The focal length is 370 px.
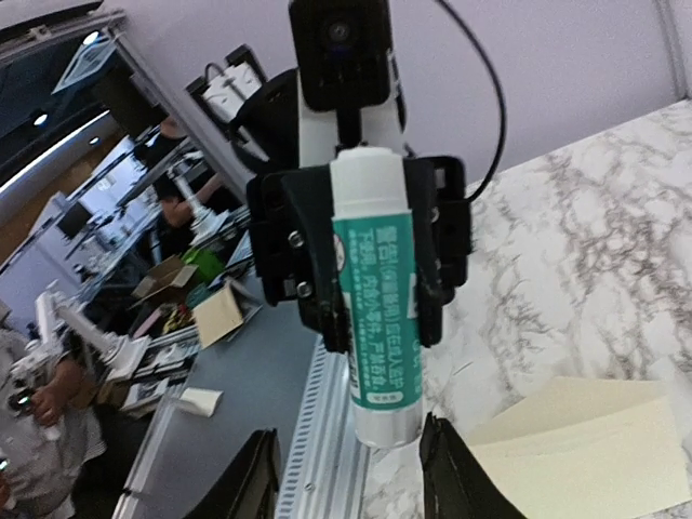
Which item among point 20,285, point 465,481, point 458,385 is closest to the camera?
point 465,481

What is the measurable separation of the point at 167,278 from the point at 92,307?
1.072 m

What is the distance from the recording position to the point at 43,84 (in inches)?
118.68

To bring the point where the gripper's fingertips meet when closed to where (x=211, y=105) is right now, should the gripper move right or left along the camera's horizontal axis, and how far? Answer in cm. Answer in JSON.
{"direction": "left", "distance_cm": 14.2}

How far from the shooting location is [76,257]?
9.617 feet

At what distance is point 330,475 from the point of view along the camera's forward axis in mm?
415

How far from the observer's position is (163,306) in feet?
9.080

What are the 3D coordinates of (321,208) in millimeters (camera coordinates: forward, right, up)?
(126, -5, 17)

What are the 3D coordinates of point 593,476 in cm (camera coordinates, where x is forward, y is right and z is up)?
(24.6, 23.6, -20.2)

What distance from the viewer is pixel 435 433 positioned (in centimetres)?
9.0

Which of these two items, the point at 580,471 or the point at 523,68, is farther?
the point at 523,68

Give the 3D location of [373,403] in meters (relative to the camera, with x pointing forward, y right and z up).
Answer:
(0.089, 0.009, -0.037)

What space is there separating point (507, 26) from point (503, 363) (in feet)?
1.892

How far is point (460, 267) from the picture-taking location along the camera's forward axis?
180 mm

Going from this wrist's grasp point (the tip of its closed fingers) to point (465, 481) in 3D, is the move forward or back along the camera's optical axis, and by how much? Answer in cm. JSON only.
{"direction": "back", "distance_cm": 2.9}

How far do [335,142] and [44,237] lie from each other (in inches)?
152.41

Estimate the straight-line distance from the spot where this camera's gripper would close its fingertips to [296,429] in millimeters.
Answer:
461

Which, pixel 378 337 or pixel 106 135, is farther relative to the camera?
pixel 106 135

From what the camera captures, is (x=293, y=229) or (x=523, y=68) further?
(x=523, y=68)

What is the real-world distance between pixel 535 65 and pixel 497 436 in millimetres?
639

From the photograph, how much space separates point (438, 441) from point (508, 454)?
12.39 inches

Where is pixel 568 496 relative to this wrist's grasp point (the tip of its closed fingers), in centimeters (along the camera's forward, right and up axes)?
(15.3, 21.1, -16.8)

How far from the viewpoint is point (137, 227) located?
11.575ft

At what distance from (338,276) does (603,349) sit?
38.9 centimetres

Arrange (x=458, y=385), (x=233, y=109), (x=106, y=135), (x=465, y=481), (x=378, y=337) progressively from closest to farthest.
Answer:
(x=465, y=481) → (x=378, y=337) → (x=233, y=109) → (x=458, y=385) → (x=106, y=135)

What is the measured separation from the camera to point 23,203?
316.9 centimetres

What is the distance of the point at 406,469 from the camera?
36.9 cm
